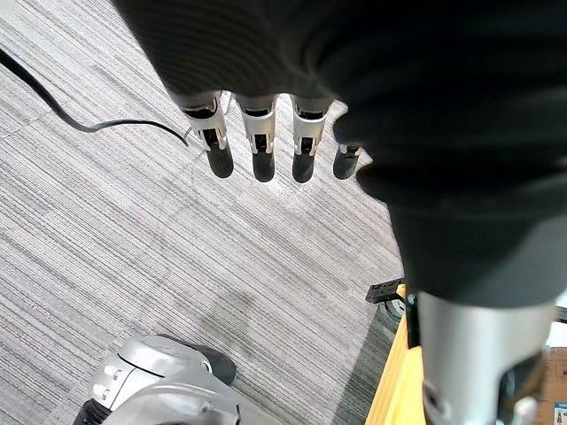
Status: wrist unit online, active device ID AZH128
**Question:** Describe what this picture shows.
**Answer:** A robotic hand with dark-tipped fingers extends over a grey striped floor, with a black cable at the left, a white and grey robot part at the bottom, and a yellow-orange edge and a cardboard box at the lower right.

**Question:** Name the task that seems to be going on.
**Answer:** No clear task; hand is empty

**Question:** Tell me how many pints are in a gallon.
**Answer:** There are 8 pints in a gallon.

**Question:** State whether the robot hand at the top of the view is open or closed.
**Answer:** Open, fingers extended

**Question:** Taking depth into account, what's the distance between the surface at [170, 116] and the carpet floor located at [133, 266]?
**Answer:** 39.7 cm

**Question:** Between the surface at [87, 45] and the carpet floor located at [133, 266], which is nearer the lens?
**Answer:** the carpet floor located at [133, 266]

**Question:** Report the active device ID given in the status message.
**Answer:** AZH128

